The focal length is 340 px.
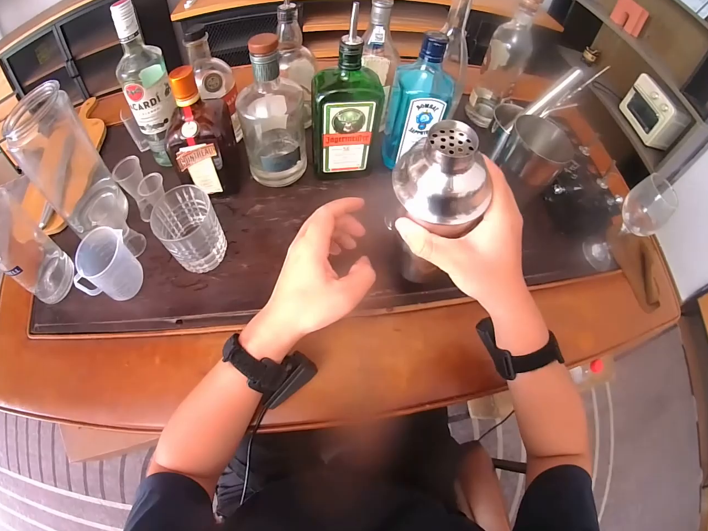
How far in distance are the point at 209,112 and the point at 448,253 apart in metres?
0.35

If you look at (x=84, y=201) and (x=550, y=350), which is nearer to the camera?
(x=550, y=350)

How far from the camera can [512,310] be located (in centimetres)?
27.8

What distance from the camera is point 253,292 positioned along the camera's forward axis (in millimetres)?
431

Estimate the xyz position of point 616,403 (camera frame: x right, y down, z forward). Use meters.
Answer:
(1.104, 0.595, 1.035)

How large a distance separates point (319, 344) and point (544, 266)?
1.328ft

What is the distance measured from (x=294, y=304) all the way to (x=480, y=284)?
0.16 meters

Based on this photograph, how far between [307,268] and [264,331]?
71 millimetres

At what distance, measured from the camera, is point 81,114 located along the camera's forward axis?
1.793ft

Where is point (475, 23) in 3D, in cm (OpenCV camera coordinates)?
(65.0, -131.7, 142.1)

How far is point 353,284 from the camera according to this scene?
29.5 centimetres

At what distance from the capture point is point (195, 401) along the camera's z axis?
0.29m

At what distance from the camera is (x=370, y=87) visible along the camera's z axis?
391mm

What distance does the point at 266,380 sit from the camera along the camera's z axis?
1.000ft

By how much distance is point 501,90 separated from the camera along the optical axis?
0.53m

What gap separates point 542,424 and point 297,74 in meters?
0.62

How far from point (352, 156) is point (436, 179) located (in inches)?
9.90

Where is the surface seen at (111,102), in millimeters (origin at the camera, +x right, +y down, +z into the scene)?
(-586, -386, 592)

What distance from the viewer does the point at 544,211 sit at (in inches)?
21.73
